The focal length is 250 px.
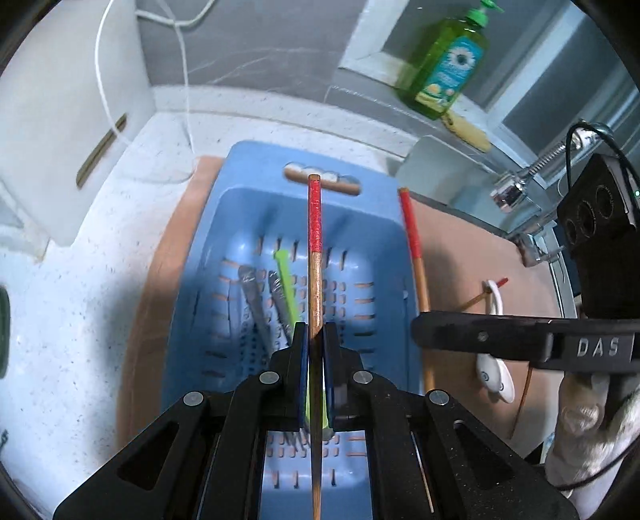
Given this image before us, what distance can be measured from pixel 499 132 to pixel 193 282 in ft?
2.375

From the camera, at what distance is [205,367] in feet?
0.589

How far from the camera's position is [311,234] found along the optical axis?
12.8 centimetres

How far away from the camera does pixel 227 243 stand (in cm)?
22.5

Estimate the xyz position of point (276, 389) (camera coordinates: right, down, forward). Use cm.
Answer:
(-1.3, 4.1, 7.4)

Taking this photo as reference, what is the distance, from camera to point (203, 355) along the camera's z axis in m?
0.178

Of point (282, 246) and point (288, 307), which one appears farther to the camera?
point (282, 246)

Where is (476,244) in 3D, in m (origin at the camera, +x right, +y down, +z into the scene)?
(0.252, -0.033, 0.329)

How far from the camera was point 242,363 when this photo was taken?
0.655 feet

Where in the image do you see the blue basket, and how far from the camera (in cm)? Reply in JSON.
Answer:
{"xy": [224, 240], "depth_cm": 21.2}

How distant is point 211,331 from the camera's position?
195 mm

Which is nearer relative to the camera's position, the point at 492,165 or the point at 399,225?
the point at 399,225

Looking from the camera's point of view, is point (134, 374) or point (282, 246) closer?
point (134, 374)

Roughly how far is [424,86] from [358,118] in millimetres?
135

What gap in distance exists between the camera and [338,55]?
257mm

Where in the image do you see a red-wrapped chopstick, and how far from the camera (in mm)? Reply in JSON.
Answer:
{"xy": [315, 256], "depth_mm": 125}

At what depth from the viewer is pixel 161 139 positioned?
0.280 metres

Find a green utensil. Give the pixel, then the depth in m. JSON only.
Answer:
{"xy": [286, 280], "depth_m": 0.240}

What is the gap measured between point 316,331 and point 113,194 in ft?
1.013

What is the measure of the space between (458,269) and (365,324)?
0.160 meters
